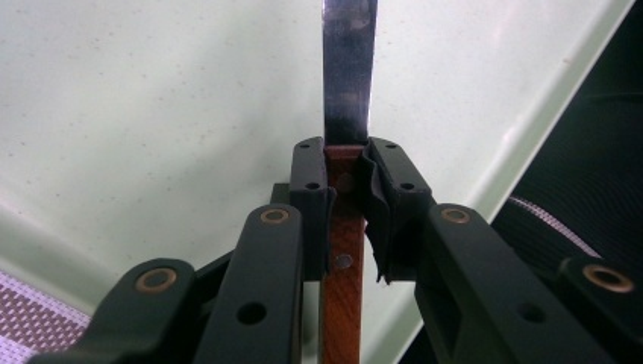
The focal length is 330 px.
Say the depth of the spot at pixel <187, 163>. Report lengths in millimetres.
roughly 110 millimetres
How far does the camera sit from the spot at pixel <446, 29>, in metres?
roughly 0.158 metres
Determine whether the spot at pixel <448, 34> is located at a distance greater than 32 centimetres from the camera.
no
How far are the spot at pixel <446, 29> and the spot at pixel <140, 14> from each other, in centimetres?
roughly 13.1 centimetres
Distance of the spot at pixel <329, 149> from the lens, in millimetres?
roughly 103 millimetres
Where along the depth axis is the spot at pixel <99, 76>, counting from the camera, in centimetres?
roughly 9.5 centimetres
